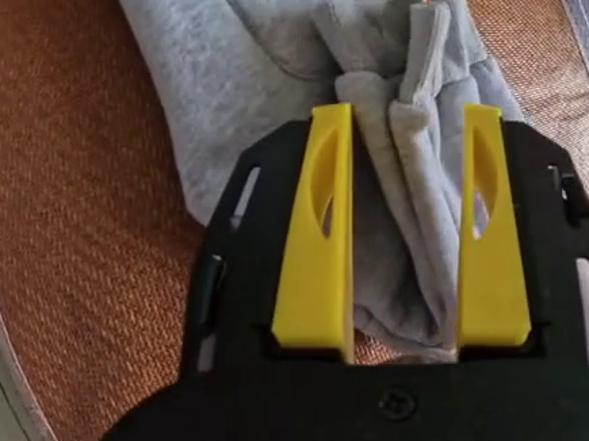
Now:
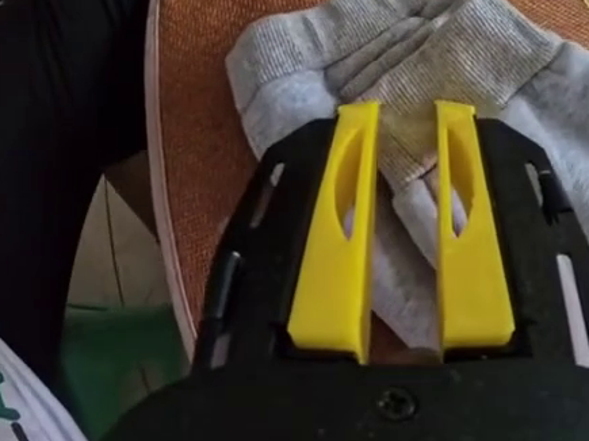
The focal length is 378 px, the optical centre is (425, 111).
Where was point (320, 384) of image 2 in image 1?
on the gripper
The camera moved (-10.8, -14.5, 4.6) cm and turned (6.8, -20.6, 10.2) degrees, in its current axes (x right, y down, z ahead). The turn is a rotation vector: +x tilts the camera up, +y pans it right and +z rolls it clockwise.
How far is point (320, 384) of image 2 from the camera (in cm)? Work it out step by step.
In image 1: it moves with the camera, so can't triangulate
Depth by eye: about 4.7 cm
